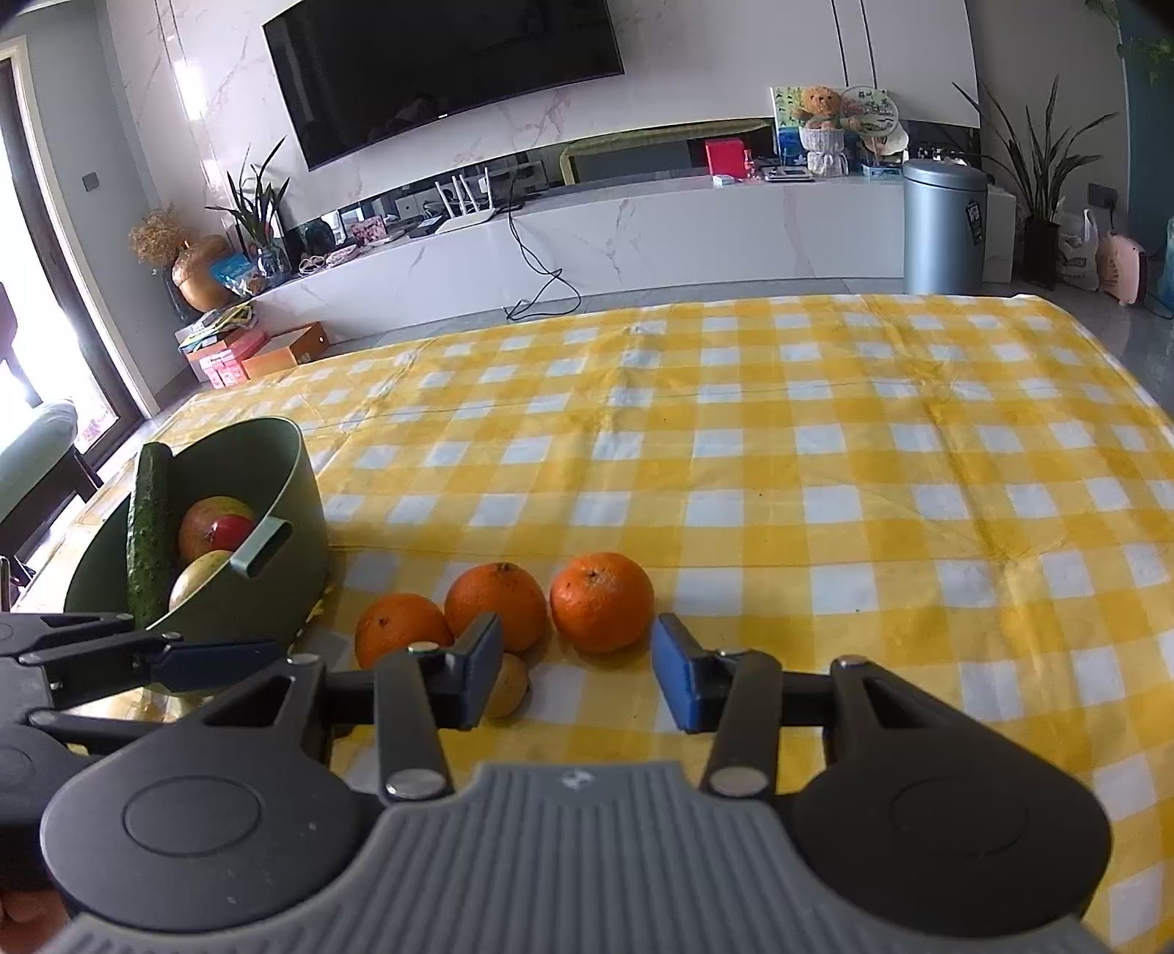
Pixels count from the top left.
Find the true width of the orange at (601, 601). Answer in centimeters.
About 4.2 cm across.
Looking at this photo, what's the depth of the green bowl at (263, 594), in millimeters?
228 mm from the camera.
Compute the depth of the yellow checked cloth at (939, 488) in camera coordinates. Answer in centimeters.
25.2 cm, roughly.
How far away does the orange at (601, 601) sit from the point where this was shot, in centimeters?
Its depth is about 21.3 cm.
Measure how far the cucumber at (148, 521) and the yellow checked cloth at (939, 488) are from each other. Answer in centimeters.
Looks like 47.0 cm.
